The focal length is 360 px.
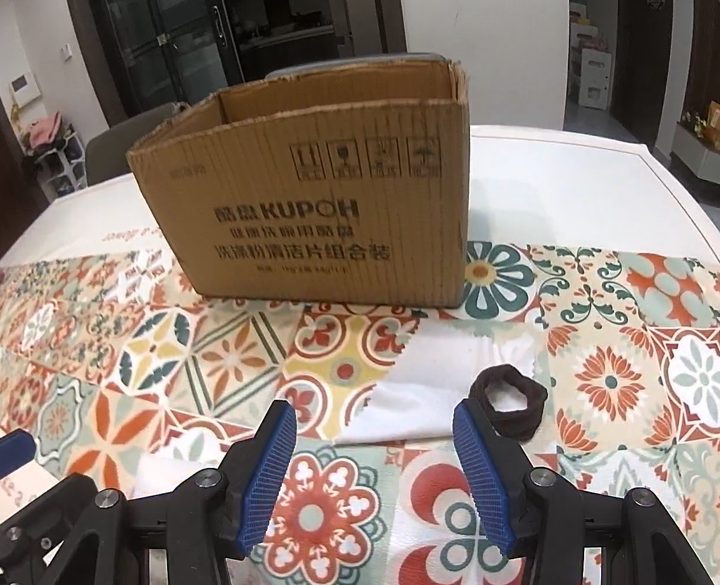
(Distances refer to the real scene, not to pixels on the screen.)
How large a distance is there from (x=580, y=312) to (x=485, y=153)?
28.0 cm

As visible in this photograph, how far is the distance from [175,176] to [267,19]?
378.4 cm

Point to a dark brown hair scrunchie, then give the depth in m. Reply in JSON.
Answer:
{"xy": [509, 401], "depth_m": 0.197}

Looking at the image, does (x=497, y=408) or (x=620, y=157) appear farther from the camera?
(x=620, y=157)

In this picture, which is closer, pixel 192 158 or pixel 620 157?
pixel 192 158

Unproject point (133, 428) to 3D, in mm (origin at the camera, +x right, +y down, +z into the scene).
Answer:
(-175, 101, 225)

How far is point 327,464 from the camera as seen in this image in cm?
19.3

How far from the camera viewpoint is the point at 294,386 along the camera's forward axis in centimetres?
23.3

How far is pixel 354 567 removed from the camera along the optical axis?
0.147m

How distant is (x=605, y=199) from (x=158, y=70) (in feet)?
6.200

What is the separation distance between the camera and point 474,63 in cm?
105.2

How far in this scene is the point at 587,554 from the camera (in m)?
0.125

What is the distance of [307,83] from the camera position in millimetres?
285

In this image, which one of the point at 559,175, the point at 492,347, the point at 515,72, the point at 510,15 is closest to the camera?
the point at 492,347

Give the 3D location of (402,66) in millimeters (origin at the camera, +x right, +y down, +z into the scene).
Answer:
(33, -190, 260)

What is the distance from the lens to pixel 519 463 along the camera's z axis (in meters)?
0.078

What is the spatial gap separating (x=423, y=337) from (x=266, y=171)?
14.8 centimetres

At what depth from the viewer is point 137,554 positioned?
0.183 feet
